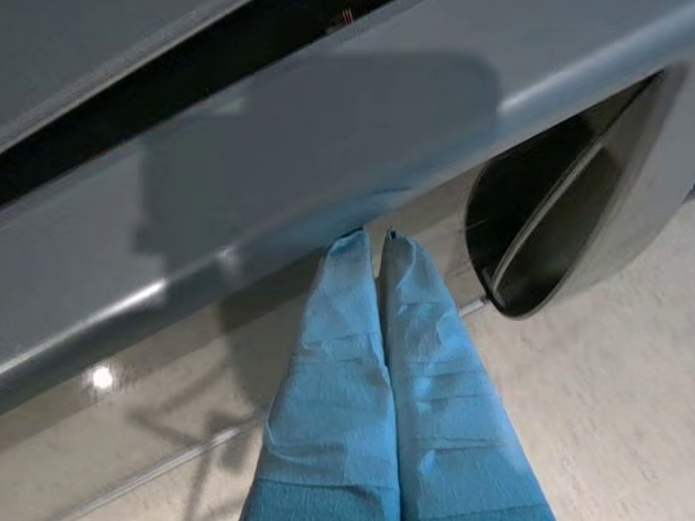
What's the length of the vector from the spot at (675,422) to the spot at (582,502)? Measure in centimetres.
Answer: 7.4 cm
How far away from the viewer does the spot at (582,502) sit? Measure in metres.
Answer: 0.348 m
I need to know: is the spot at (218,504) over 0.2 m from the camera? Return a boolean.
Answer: True
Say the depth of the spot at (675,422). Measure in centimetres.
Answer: 35.7 cm
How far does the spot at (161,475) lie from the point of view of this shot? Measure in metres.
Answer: 0.366 m
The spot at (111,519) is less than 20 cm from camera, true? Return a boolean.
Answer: False
